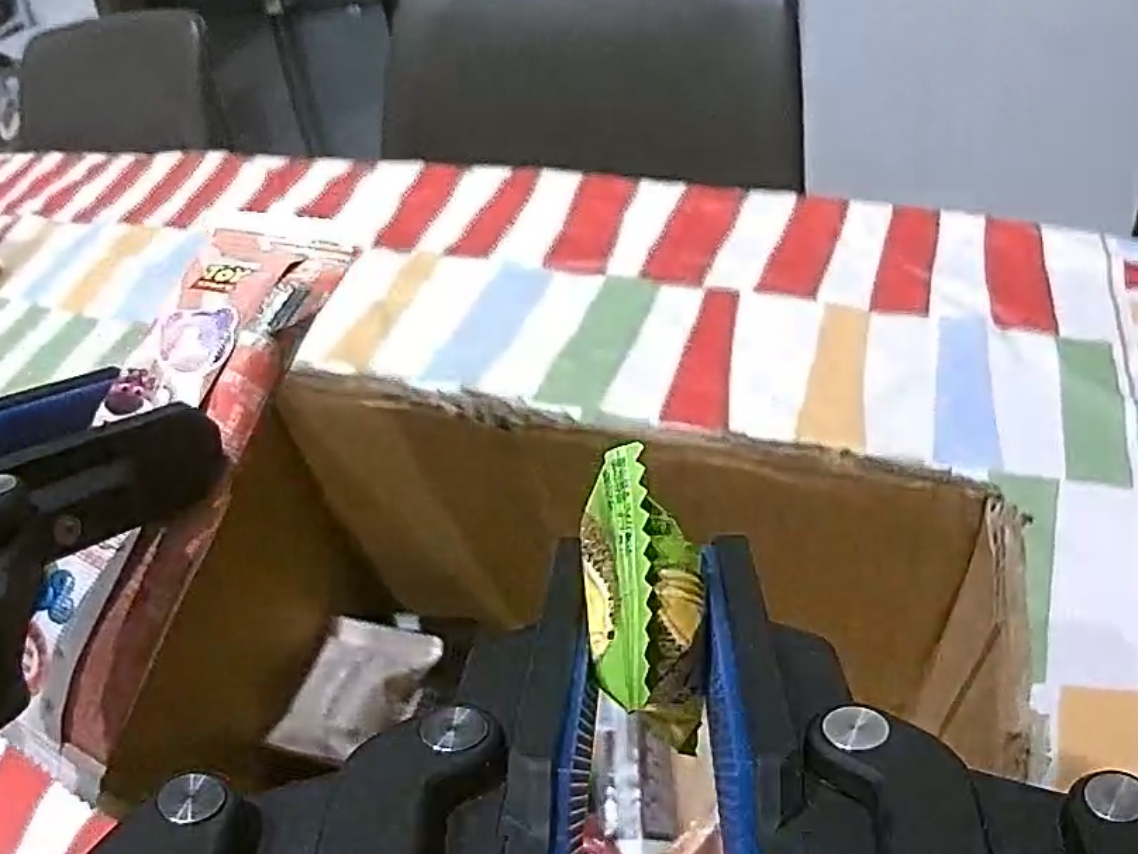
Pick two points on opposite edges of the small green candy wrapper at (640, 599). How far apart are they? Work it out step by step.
Real span ≈ 1.5 cm
Edges: (586, 604), (703, 594)
Span in the image = √((703 − 586)² + (604 − 594)²) = 117 px
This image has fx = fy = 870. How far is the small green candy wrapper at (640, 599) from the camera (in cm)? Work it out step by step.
Distance from the camera = focal length × real span ÷ span in the image = 870 × 1.5 ÷ 117 = 11.2 cm
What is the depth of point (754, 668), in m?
0.090
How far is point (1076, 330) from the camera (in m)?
0.469
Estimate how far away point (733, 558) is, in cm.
11.4
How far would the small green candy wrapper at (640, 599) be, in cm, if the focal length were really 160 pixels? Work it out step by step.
Distance from the camera = focal length × real span ÷ span in the image = 160 × 1.5 ÷ 117 = 2.1 cm
